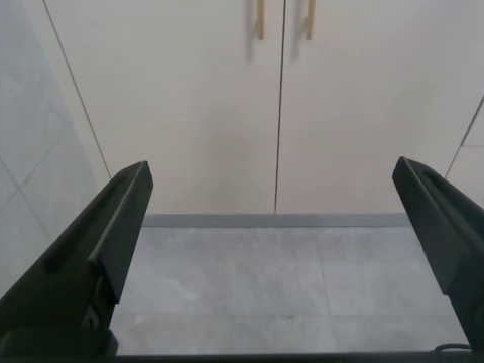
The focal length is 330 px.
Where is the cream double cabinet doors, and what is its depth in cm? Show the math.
Position in the image: (230, 101)
Edge pixels: (86, 106), (477, 106)
Size in the image = 477 - 86 = 391 px
Actual size ~ 80.7 cm
Depth = focal length * actual size / size in the image = 330 * 80.7 / 391 = 68.1 cm
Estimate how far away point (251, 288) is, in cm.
86.2
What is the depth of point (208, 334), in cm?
77.2
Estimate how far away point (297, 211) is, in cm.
89.5
